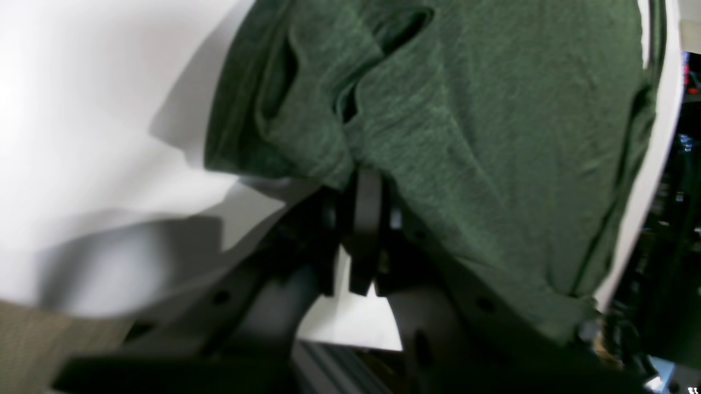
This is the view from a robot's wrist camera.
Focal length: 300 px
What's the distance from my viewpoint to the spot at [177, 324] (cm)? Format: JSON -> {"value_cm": 5.5}
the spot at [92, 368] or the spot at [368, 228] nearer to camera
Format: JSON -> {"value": "spot at [92, 368]"}
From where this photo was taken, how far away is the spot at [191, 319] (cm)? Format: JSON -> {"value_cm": 5.7}
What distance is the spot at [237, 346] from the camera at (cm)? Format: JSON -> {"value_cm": 5.8}
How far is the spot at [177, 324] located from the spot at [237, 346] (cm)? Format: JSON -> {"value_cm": 1.2}
